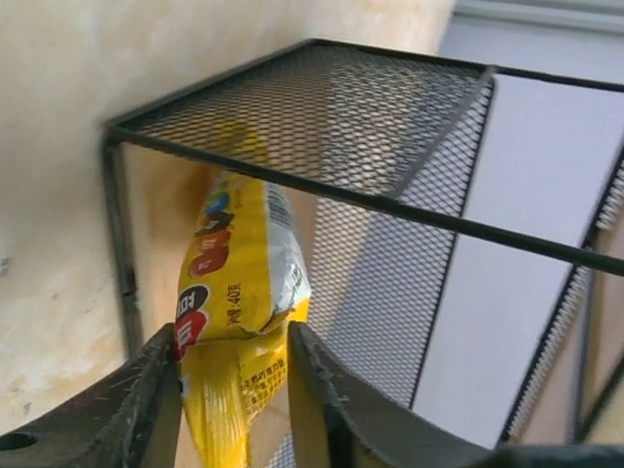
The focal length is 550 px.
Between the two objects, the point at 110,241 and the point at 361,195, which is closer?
the point at 361,195

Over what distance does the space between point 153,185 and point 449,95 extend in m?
0.12

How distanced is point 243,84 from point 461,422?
1.349 feet

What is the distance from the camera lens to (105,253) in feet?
0.63

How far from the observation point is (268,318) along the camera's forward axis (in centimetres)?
13.7

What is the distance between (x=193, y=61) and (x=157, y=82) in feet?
0.07

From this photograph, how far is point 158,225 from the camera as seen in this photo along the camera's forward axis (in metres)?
0.20

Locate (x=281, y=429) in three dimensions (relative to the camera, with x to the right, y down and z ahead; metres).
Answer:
(-0.024, 0.147, 0.411)

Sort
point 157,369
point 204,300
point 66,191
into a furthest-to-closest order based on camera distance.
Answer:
1. point 66,191
2. point 204,300
3. point 157,369

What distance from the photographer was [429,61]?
0.27 meters

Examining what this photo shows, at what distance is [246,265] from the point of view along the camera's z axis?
5.76 inches

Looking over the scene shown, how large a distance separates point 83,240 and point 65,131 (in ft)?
0.13

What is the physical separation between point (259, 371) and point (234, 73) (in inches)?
5.52

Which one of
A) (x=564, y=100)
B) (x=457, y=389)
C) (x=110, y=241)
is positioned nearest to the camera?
(x=110, y=241)

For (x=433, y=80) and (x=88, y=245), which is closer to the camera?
(x=88, y=245)

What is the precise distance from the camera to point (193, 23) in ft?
0.67

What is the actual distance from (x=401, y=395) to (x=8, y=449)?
0.35 meters

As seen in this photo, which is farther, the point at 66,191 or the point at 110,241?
the point at 110,241

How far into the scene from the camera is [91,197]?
0.585 ft

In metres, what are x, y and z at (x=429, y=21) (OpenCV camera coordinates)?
(0.101, -0.186, 0.502)

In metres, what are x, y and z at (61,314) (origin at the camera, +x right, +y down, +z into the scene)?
(-0.086, 0.028, 0.181)

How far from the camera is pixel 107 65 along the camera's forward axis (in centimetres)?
16.9

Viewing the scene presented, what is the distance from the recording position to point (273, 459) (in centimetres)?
41.8
